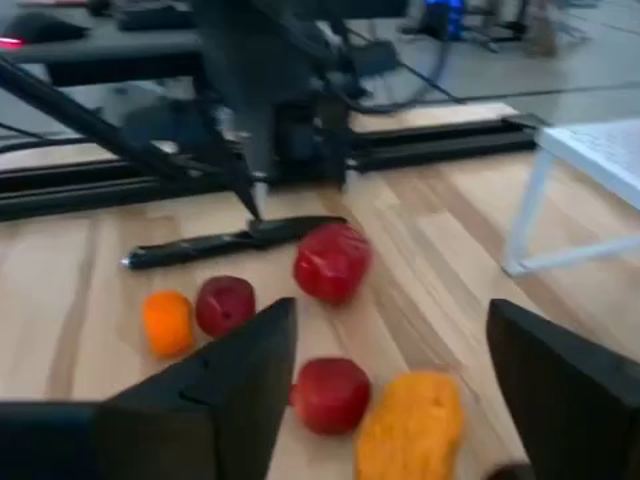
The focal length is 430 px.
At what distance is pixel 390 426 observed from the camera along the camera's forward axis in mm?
222

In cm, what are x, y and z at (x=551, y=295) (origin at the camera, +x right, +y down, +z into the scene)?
(20.4, 4.9, 36.5)

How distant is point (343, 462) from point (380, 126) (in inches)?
18.76

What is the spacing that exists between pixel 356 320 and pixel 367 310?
15 mm

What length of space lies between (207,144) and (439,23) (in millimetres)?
4917

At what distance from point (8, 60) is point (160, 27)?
1.687 ft

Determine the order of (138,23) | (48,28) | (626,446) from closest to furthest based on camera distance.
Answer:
1. (626,446)
2. (48,28)
3. (138,23)

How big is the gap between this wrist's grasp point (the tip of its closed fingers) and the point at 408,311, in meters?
0.252

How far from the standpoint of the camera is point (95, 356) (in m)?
0.316

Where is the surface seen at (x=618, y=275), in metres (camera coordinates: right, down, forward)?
(0.282, 0.033, 0.386)

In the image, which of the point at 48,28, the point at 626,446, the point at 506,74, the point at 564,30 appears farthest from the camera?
the point at 564,30

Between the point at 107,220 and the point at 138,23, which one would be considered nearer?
the point at 107,220

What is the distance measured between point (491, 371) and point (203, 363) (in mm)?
283

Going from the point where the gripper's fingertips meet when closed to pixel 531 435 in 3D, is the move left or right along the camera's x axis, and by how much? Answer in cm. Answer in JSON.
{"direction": "right", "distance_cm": 2.3}

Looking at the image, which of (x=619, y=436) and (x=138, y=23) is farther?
(x=138, y=23)

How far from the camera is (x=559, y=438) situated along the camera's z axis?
0.072m

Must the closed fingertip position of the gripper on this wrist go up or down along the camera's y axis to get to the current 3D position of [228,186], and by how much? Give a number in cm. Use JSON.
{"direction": "up", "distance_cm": 7.9}

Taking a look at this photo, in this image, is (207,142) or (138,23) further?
(138,23)

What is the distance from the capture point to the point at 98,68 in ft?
2.467

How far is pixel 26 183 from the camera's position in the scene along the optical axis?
1.564ft

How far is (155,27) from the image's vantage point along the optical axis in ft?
2.700

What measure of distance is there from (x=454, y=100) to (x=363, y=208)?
9.511 ft

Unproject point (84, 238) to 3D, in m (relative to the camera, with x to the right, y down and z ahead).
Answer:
(-0.222, -0.002, 0.426)

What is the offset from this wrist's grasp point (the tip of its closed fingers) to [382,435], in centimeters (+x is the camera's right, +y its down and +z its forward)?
(1.3, 8.1, 11.1)

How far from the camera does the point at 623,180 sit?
0.835ft

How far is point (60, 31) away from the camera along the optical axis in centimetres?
75.1

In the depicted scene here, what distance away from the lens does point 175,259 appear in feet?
1.285
